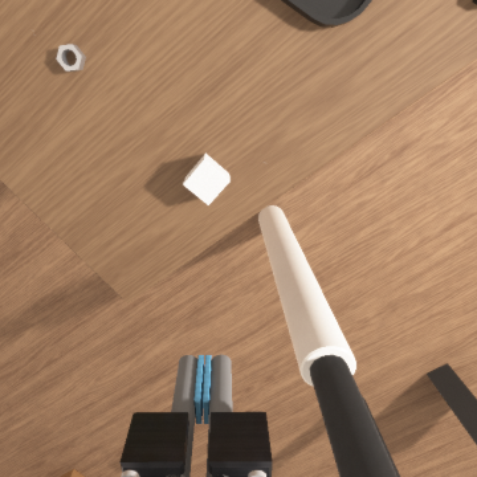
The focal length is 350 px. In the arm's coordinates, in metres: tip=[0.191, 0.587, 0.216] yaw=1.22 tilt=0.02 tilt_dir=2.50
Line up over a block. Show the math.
Block: pixel (207, 179)
Spot straight below the gripper: (216, 184)
Gap right in the picture ≈ -0.010 m
Gap up in the picture ≈ 0.006 m
Picture right, in the arm's axes = (cos(yaw), sin(yaw)) = (cos(1.22), sin(1.22)) = (0.344, 0.939)
Picture up, in the arm's axes = (-sin(yaw), cos(yaw)) = (-0.939, 0.344)
Move = gap right × picture right + gap up × picture up = -0.010 × (0.344, 0.939) + 0.006 × (-0.939, 0.344) = (-0.009, -0.007) m
New position = tip + move = (0.191, 0.587) + (-0.009, -0.007) = (0.182, 0.580) m
Distance to move = √((-0.009)² + (-0.007)²) = 0.011 m
Lined up already (within 0.02 m)? 0.011 < 0.02, so yes
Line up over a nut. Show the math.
Nut: pixel (64, 60)
Spot straight below the gripper: (216, 184)
Gap right in the picture ≈ -0.170 m
Gap up in the picture ≈ 0.141 m
Picture right, in the arm's axes = (cos(yaw), sin(yaw)) = (cos(1.22), sin(1.22)) = (0.344, 0.939)
Picture up, in the arm's axes = (-sin(yaw), cos(yaw)) = (-0.939, 0.344)
Move = gap right × picture right + gap up × picture up = -0.170 × (0.344, 0.939) + 0.141 × (-0.939, 0.344) = (-0.191, -0.111) m
New position = tip + move = (0.191, 0.587) + (-0.191, -0.111) = (0.000, 0.476) m
Distance to move = √((-0.191)² + (-0.111)²) = 0.221 m
Lined up already (within 0.02 m)? 0.221 ≥ 0.02, so no
